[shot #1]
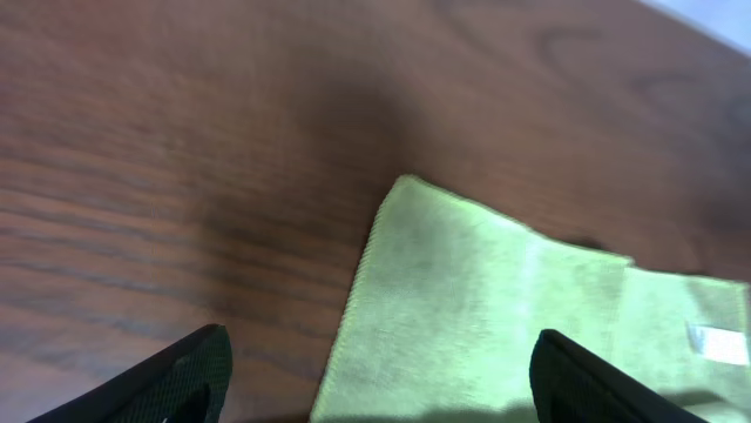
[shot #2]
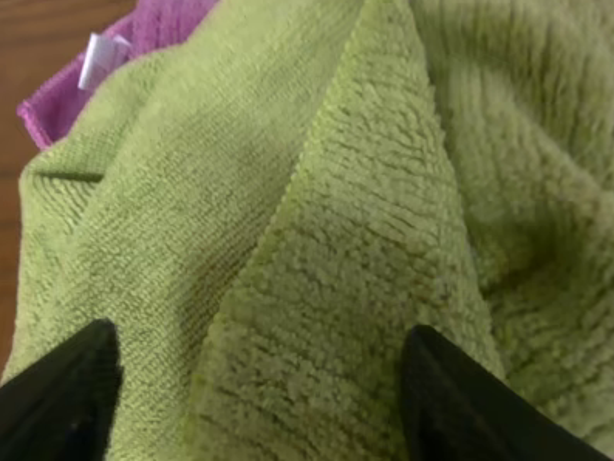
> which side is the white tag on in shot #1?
right
